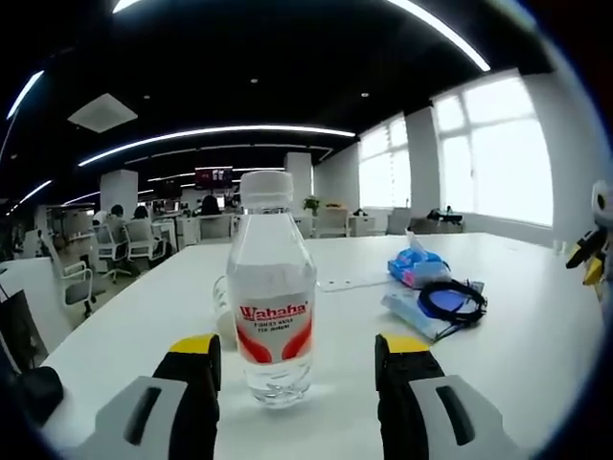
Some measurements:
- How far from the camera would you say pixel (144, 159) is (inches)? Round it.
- Roughly 156 in.
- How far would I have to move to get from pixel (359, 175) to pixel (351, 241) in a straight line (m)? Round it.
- Roughly 4.37 m in a straight line.
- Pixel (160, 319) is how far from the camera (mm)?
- Somewhere near 243 mm.
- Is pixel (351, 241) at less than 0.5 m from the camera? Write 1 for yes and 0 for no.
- 0
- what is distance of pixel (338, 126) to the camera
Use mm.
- It's about 4320 mm away.
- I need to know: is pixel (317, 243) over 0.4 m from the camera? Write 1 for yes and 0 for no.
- 1
